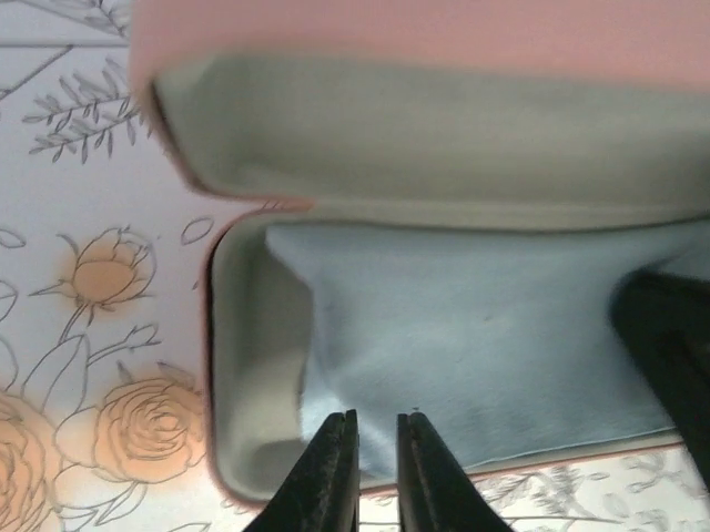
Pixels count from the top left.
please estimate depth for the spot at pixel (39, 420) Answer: 111 mm.
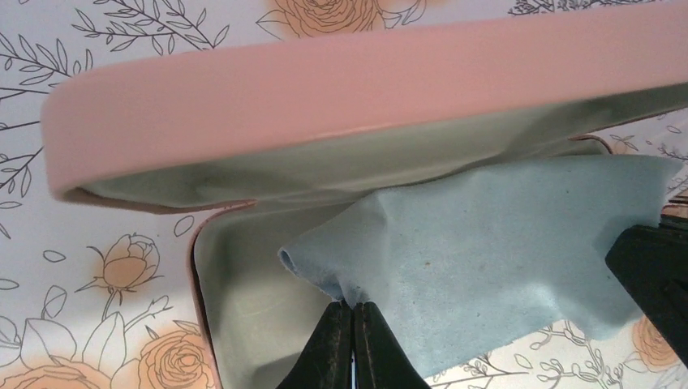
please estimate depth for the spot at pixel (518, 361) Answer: 153 mm.
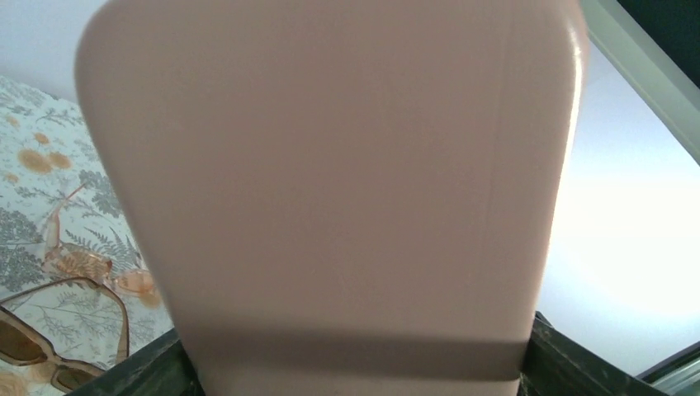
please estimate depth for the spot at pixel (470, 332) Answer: 73 mm.
